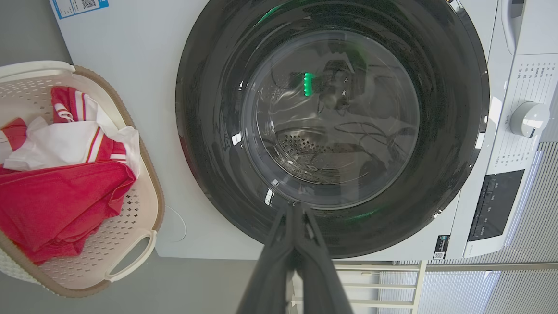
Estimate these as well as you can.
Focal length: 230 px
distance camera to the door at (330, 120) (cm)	38.9
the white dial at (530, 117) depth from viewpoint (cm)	31.1
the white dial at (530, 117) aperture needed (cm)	4.5
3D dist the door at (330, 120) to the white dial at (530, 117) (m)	0.281
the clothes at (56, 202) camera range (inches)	11.7
